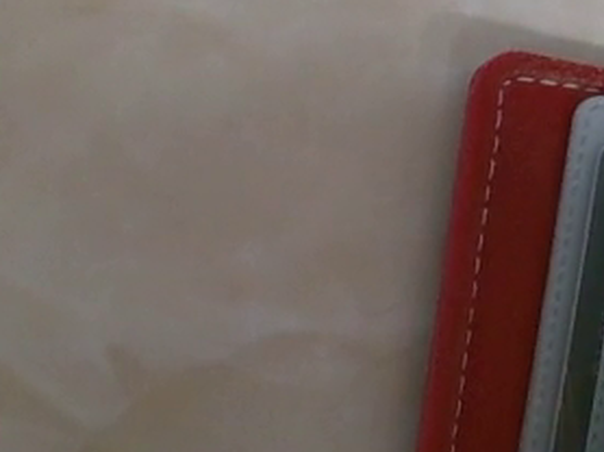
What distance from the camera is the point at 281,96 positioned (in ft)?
0.346

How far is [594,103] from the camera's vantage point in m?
0.109

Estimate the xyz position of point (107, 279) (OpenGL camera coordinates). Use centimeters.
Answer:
(-2.4, -0.6, -10.3)

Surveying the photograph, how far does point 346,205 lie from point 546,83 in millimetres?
29

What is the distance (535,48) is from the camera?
11.1cm

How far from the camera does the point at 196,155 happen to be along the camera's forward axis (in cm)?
10.4

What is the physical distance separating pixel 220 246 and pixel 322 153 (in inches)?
0.67

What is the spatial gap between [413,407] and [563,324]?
0.072ft

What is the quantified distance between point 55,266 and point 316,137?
35 millimetres

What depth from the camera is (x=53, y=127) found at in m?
0.101

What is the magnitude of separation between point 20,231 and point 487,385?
0.061 meters

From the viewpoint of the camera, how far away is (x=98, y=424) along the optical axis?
0.342 ft

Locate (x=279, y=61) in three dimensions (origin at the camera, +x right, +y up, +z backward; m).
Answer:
(-0.003, 0.020, -0.105)

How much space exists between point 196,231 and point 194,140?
1.1 centimetres

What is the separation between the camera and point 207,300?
106mm

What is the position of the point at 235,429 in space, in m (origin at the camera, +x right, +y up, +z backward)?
(-0.008, -0.026, -0.107)

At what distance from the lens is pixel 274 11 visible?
10.5 centimetres

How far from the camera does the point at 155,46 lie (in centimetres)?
10.2
